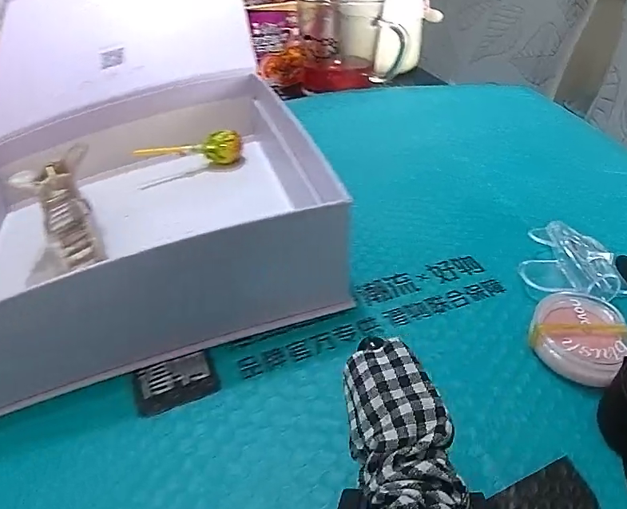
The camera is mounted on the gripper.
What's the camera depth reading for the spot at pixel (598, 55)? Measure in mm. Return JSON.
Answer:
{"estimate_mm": 661}
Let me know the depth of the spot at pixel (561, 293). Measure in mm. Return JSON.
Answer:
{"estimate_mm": 216}
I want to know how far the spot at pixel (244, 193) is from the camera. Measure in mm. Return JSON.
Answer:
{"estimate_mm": 319}
